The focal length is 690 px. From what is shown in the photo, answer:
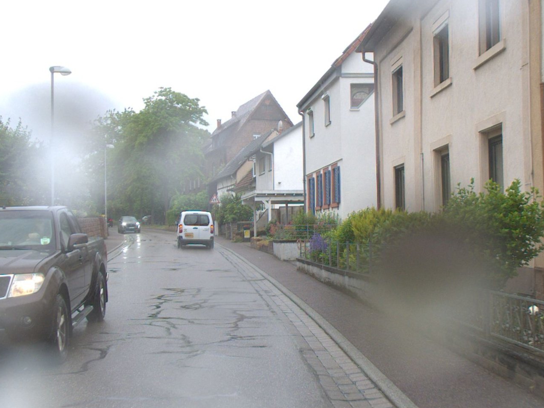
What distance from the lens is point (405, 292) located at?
9.60 m

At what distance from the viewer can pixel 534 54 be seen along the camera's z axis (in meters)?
10.3

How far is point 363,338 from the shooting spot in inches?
338

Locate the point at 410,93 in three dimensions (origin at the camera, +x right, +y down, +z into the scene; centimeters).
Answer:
(349, -265, 1750)

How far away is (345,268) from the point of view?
560 inches

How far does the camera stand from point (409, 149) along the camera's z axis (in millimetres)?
17487

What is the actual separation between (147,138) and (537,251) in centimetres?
7198

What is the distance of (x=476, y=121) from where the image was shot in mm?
12783

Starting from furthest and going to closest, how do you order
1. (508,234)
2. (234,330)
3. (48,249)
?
(234,330) > (508,234) > (48,249)

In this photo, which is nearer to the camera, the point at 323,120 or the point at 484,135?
the point at 484,135

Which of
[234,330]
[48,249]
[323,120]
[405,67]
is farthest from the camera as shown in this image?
[323,120]

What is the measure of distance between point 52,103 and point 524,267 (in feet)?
59.1

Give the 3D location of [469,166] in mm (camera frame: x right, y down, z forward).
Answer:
(3751, -668, 13155)

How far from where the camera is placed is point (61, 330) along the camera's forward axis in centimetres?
744

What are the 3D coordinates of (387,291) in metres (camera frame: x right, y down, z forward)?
(1.75, 1.27, 10.44)

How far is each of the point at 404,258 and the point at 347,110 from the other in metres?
17.6

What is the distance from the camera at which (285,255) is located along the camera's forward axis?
80.5 ft

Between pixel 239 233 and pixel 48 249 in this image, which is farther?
pixel 239 233

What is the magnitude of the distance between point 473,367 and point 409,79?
11677 millimetres

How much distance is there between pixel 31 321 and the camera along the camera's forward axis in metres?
6.75

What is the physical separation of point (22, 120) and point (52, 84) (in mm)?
3797

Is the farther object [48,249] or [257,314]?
[257,314]

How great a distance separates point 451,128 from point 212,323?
22.2ft
